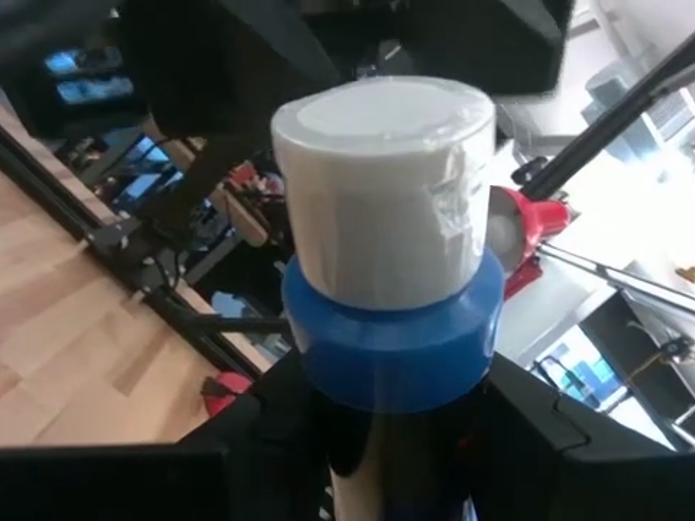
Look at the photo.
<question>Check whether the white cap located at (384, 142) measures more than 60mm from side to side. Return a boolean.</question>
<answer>False</answer>
